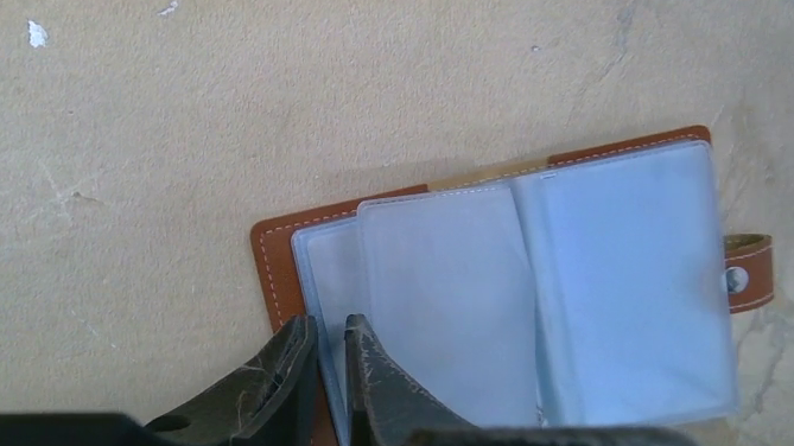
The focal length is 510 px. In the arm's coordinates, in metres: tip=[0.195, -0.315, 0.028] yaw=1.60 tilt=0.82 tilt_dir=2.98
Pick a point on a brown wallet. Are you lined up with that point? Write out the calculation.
Brown wallet: at (749, 247)
Where the gripper would land, going straight down: (322, 317)
Gap right in the picture ≈ 0.143 m
Gap up in the picture ≈ 0.023 m
Picture right, in the arm's axes = (cos(yaw), sin(yaw)) = (cos(1.60), sin(1.60)) = (-0.029, 1.000)
Picture up, in the arm's axes = (-sin(yaw), cos(yaw)) = (-1.000, -0.029)
Move = gap right × picture right + gap up × picture up = 0.143 × (-0.029, 1.000) + 0.023 × (-1.000, -0.029) = (-0.027, 0.142) m
Goal = tip + move = (0.195, -0.315) + (-0.027, 0.142) = (0.168, -0.173) m
Length of the move = √((-0.027)² + 0.142²) = 0.145 m
Lined up (within 0.02 m)? 0.145 ≥ 0.02, so no
